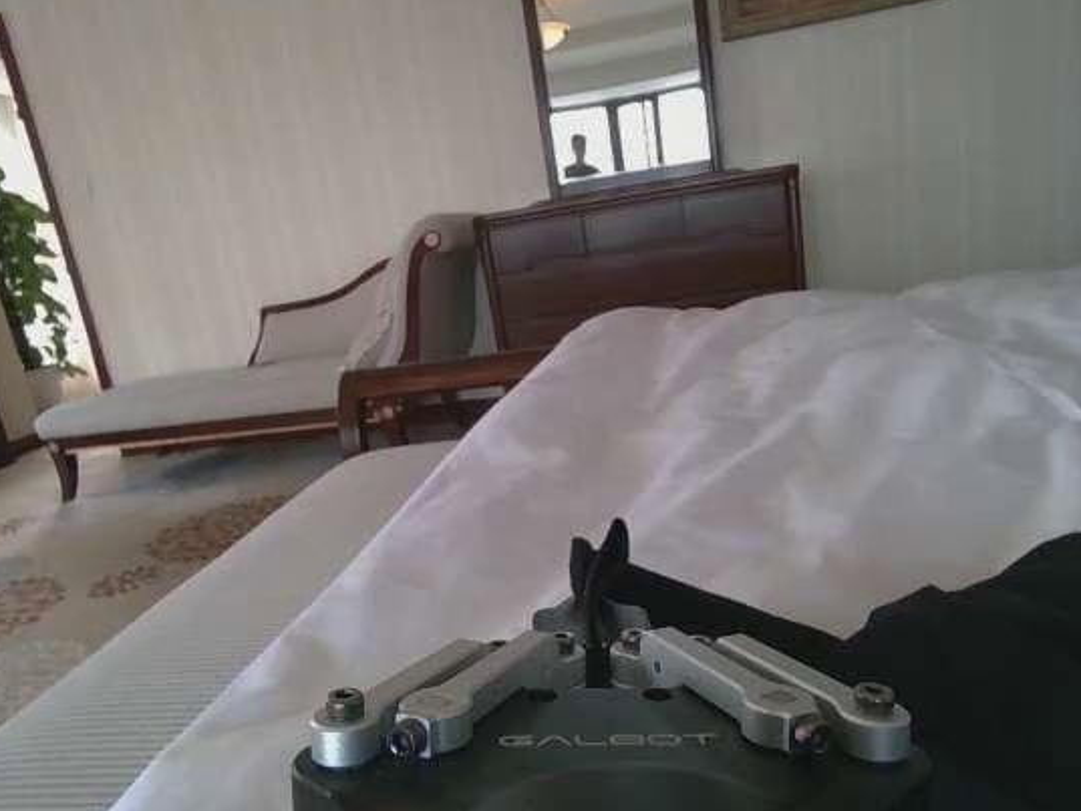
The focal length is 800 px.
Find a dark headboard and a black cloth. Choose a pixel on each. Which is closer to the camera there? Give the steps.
Dark headboard: pixel (705, 242), depth ≈ 279.7 cm
Black cloth: pixel (1035, 675), depth ≈ 25.2 cm
Depths: 25.2 < 279.7
Answer: black cloth
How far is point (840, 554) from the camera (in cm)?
40.7
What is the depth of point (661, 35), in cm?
304.3
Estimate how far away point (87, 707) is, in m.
0.74
